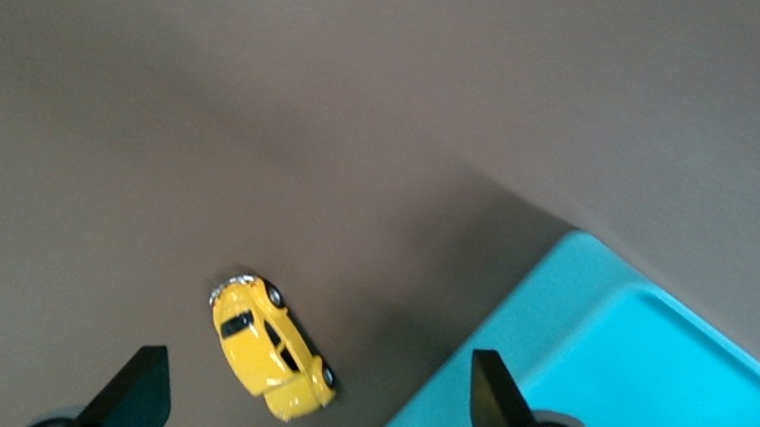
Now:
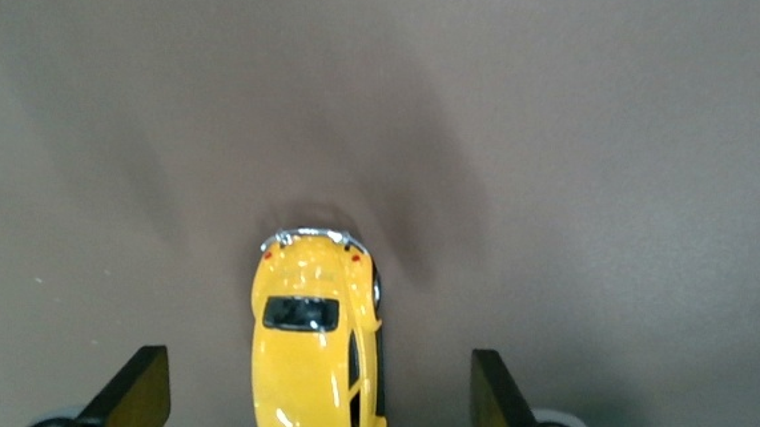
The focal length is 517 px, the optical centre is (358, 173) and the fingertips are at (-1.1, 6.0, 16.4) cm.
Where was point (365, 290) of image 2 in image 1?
[264, 298]
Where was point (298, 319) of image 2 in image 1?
[238, 327]
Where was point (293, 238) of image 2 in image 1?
[221, 290]
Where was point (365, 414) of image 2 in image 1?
[297, 357]
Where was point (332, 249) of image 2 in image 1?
[240, 287]
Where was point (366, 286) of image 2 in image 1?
[264, 296]
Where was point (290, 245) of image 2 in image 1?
[221, 294]
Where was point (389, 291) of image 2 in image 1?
[284, 290]
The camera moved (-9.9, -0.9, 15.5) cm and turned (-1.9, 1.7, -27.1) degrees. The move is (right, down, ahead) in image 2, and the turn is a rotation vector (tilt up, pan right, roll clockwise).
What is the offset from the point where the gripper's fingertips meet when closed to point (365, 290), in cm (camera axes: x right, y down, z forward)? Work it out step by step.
In image 1: (264, 298)
Lens distortion: small
With the camera's turn undone = (264, 298) rotated by (1.9, -1.7, 27.1) degrees = (206, 221)
Disparity in x = 206 - 365 = -159 px
Pixels from centre = 206 - 358 = -152 px
Depth = (focal length · move right - pixels from centre · move ahead) / disparity = (517 · (-9.9) - (-152) · 15.5) / (-159) = (-5118.3 - (-2356)) / (-159) = -2762.3 / (-159) = 17.4 cm
Right of the camera = (x - centre x) · depth / focal length = (365 - 358) · 17.4 / 517 = 0.2 cm
Down from the camera = (y - centre y) · depth / focal length = (290 - 173) · 17.4 / 517 = 3.9 cm
Offset = (right, down, depth) - fingertips = (0.2, 3.9, 17.4) - (-1.1, 6.0, 16.4) = (1.3, -2.1, 1.0) cm
Is that point where the fingertips would close? no
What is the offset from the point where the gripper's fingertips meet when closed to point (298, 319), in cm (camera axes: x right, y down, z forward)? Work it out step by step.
In image 1: (238, 327)
Lens distortion: small
With the camera's turn undone = (238, 327) rotated by (1.9, -1.7, 27.1) degrees = (170, 235)
Disparity in x = 170 - 298 = -128 px
Pixels from centre = 170 - 358 = -188 px
Depth = (focal length · move right - pixels from centre · move ahead) / disparity = (517 · (-9.9) - (-188) · 15.5) / (-128) = (-5118.3 - (-2914)) / (-128) = -2204.3 / (-128) = 17.2 cm
Right of the camera = (x - centre x) · depth / focal length = (298 - 358) · 17.2 / 517 = -2.0 cm
Down from the camera = (y - centre y) · depth / focal length = (319 - 173) · 17.2 / 517 = 4.9 cm
Offset = (right, down, depth) - fingertips = (-2.0, 4.9, 17.2) - (-1.1, 6.0, 16.4) = (-0.9, -1.1, 0.8) cm
Is that point where the fingertips would close? maybe
